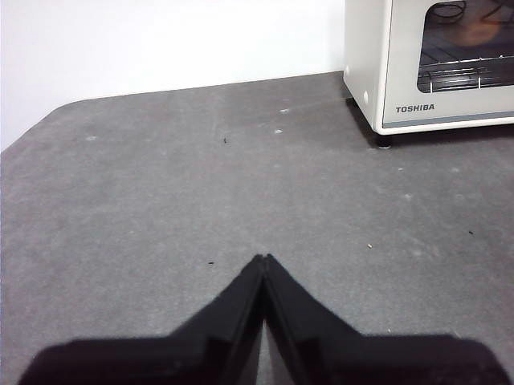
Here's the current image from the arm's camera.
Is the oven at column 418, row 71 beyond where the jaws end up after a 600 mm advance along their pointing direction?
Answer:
no
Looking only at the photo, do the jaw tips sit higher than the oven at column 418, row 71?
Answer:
no
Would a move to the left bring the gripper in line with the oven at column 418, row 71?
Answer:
no
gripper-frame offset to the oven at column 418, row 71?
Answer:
right 160 mm; up 56 mm; forward 295 mm
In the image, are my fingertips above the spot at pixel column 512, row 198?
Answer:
no
